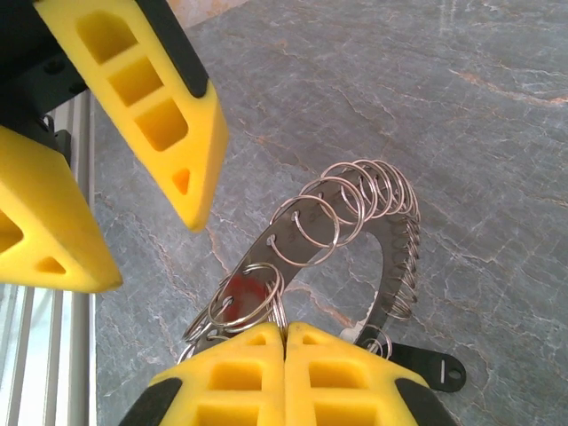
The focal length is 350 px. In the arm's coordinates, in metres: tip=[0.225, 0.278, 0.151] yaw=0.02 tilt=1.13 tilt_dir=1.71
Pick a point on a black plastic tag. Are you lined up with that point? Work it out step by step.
Black plastic tag: at (429, 366)
Where the gripper would land if lowered straight down: (347, 412)
Gap right in the image ≈ 0.048 m
Gap up in the image ≈ 0.019 m
Image right, in the arm's axes = (cos(yaw), sin(yaw)) = (cos(0.02), sin(0.02)) = (1.000, 0.020)
Image up, in the arm's axes = (-sin(yaw), cos(yaw)) = (-0.020, 1.000)
Move = gap right * image right + gap up * image up = 0.048 * (1.000, 0.020) + 0.019 * (-0.020, 1.000) = (0.048, 0.020) m
Goal = tip + move = (0.225, 0.278) + (0.048, 0.020) = (0.273, 0.298) m
Distance to move = sqrt(0.048^2 + 0.020^2) = 0.052 m
Lined up (within 0.02 m)? 0.052 >= 0.02, so no
